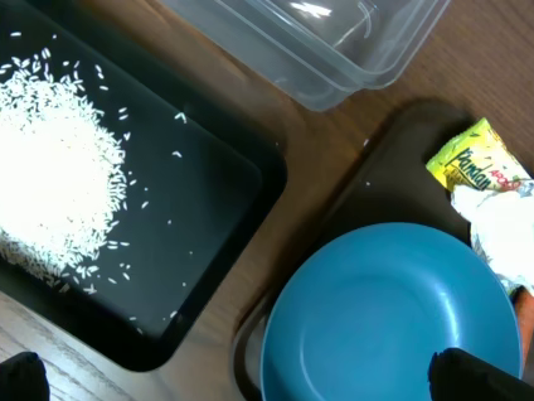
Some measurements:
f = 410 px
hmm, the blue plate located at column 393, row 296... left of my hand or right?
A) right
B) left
A
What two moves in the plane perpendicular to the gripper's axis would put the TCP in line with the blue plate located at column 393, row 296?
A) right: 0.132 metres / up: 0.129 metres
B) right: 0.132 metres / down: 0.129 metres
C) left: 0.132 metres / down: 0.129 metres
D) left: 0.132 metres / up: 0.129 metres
B
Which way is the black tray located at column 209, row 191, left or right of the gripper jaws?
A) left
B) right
A
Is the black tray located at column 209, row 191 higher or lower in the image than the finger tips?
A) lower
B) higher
B
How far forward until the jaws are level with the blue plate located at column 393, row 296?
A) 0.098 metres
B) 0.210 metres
B
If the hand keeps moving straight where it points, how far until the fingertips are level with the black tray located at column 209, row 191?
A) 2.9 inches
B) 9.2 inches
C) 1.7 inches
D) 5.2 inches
B
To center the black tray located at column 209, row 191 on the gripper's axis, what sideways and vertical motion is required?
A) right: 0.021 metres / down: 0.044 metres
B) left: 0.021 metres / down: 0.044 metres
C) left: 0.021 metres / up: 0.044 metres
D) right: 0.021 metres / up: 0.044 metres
B
